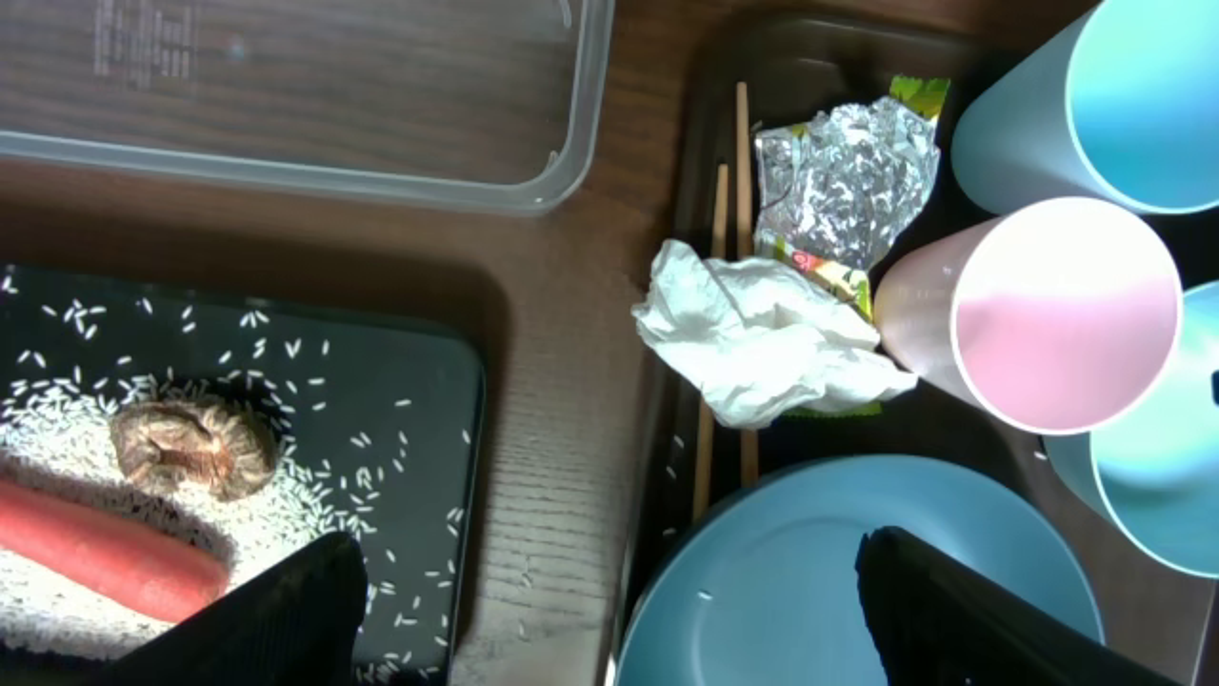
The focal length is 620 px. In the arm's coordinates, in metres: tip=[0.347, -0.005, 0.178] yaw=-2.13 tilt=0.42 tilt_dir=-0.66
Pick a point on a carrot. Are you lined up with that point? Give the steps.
Carrot: pixel (117, 555)
Spot straight below the gripper: (593, 400)
Offset right in the image ≈ -0.195 m
Offset up in the image ≈ -0.062 m
Image right, in the arm's axes = (cos(yaw), sin(yaw)) = (cos(-2.13), sin(-2.13)) = (-0.531, -0.848)
Image up, in the arm's axes = (-sin(yaw), cos(yaw)) = (0.848, -0.531)
Move = offset right × image right + offset up × image up = -0.195 × (-0.531, -0.848) + (-0.062) × (0.848, -0.531) = (0.051, 0.198) m
New position = tip + move = (0.347, -0.005) + (0.051, 0.198) = (0.398, 0.193) m
Length of the move = √(0.051² + 0.198²) = 0.204 m
Lined up (within 0.02 m)? 0.204 ≥ 0.02, so no
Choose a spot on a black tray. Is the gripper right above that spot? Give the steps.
Black tray: pixel (395, 359)
Spot straight below the gripper: (593, 400)
Offset right in the image ≈ -0.089 m
Offset up in the image ≈ 0.018 m
Image right, in the arm's axes = (cos(yaw), sin(yaw)) = (cos(-2.13), sin(-2.13)) = (-0.531, -0.848)
Image up, in the arm's axes = (-sin(yaw), cos(yaw)) = (0.848, -0.531)
Move = offset right × image right + offset up × image up = -0.089 × (-0.531, -0.848) + 0.018 × (0.848, -0.531) = (0.063, 0.066) m
New position = tip + move = (0.347, -0.005) + (0.063, 0.066) = (0.410, 0.061) m
Length of the move = √(0.063² + 0.066²) = 0.091 m
Lined up (within 0.02 m)? 0.091 ≥ 0.02, so no
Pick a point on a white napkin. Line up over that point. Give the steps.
White napkin: pixel (755, 334)
Spot straight below the gripper: (593, 400)
Offset right in the image ≈ 0.063 m
Offset up in the image ≈ 0.032 m
Image right, in the arm's axes = (cos(yaw), sin(yaw)) = (cos(-2.13), sin(-2.13)) = (-0.531, -0.848)
Image up, in the arm's axes = (-sin(yaw), cos(yaw)) = (0.848, -0.531)
Move = offset right × image right + offset up × image up = 0.063 × (-0.531, -0.848) + 0.032 × (0.848, -0.531) = (-0.006, -0.070) m
New position = tip + move = (0.347, -0.005) + (-0.006, -0.070) = (0.341, -0.075) m
Length of the move = √((-0.006)² + (-0.070)²) = 0.070 m
Lined up before the move (within 0.02 m)? 0.070 ≥ 0.02, so no
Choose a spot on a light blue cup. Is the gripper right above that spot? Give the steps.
Light blue cup: pixel (1094, 124)
Spot straight below the gripper: (593, 400)
Offset right in the image ≈ 0.206 m
Offset up in the image ≈ 0.121 m
Image right, in the arm's axes = (cos(yaw), sin(yaw)) = (cos(-2.13), sin(-2.13)) = (-0.531, -0.848)
Image up, in the arm's axes = (-sin(yaw), cos(yaw)) = (0.848, -0.531)
Move = offset right × image right + offset up × image up = 0.206 × (-0.531, -0.848) + 0.121 × (0.848, -0.531) = (-0.007, -0.239) m
New position = tip + move = (0.347, -0.005) + (-0.007, -0.239) = (0.340, -0.244) m
Length of the move = √((-0.007)² + (-0.239)²) = 0.239 m
Lined up (within 0.02 m)? 0.239 ≥ 0.02, so no
